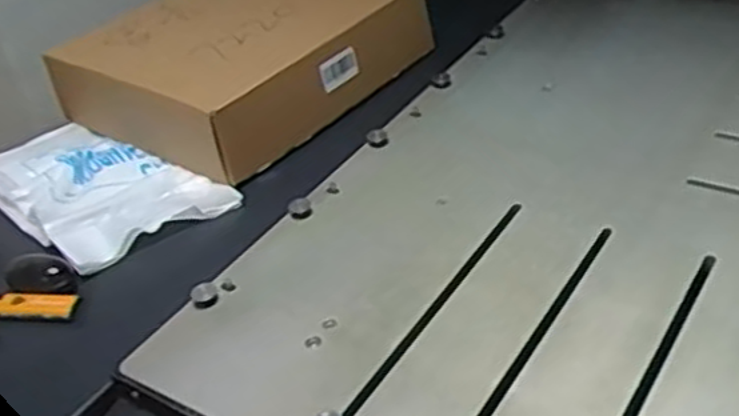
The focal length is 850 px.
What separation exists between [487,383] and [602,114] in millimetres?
352

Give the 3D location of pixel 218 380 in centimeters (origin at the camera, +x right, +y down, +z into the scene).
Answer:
(-10.4, 11.9, 59.0)

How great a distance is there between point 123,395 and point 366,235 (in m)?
0.222

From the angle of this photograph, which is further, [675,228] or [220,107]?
[220,107]

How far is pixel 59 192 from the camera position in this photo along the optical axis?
2.625 feet

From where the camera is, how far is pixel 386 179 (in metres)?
0.760

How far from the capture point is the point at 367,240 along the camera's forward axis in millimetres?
689

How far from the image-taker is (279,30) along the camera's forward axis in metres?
0.873

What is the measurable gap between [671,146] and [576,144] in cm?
8.2

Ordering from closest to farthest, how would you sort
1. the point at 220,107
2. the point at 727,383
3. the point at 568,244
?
the point at 727,383, the point at 568,244, the point at 220,107

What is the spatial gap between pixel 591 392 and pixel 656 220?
0.186 m

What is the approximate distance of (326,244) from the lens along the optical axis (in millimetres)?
698

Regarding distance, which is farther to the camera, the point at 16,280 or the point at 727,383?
the point at 16,280

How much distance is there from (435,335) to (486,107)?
320 millimetres

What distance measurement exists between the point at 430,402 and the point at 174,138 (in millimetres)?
449

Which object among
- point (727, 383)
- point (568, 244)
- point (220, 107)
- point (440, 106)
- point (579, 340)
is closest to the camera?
point (727, 383)

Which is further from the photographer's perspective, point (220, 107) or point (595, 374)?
point (220, 107)

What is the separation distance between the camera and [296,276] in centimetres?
66.8

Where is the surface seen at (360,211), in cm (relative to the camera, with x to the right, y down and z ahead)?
(-0.7, 0.3, 72.6)

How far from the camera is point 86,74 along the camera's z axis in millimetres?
861

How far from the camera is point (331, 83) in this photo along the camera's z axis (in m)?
0.868

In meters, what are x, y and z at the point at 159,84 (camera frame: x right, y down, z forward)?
(-0.201, -0.118, 0.819)

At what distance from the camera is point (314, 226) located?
72.4cm
